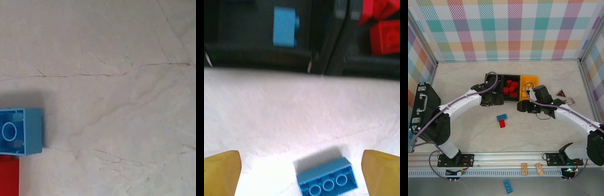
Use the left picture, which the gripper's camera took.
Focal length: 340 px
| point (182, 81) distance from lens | 0.200 m |
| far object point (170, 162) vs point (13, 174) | point (13, 174) |
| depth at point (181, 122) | 0.199 m |
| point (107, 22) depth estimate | 0.220 m |
